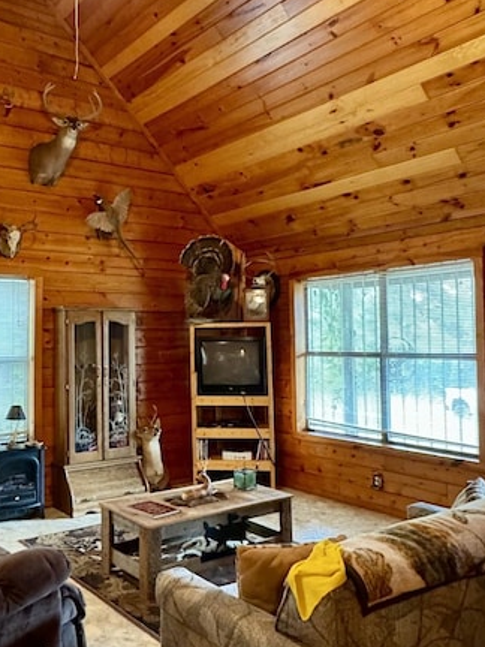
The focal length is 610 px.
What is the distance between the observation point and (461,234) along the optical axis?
189 inches

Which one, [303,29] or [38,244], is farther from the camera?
[38,244]

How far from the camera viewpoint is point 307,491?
19.3 ft

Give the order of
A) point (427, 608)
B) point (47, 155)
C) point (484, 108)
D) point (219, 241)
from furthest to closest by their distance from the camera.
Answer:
1. point (219, 241)
2. point (47, 155)
3. point (484, 108)
4. point (427, 608)

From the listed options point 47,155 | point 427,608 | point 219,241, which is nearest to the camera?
point 427,608

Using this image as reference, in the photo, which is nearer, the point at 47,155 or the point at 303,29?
the point at 303,29

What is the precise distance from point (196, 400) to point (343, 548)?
385 cm

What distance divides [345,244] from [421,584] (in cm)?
394

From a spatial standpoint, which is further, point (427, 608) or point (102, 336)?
point (102, 336)

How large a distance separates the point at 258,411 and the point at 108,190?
2.49 m

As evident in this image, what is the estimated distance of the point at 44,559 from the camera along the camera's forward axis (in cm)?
226

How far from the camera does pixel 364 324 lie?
555 cm

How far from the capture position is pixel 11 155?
4.97 meters

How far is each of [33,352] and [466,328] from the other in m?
3.49

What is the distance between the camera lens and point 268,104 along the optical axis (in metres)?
4.67

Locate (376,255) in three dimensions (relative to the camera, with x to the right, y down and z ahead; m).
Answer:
(1.11, -0.58, 5.35)

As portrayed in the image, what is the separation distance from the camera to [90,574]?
375 cm

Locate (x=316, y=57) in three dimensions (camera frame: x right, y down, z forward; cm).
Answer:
(48, -179, 416)

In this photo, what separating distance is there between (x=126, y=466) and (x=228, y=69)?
3.43m

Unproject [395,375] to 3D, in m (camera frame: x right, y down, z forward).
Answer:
(1.26, 0.43, 5.33)

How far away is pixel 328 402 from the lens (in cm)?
588

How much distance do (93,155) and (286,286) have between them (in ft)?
7.33

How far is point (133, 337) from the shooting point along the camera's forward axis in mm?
5560
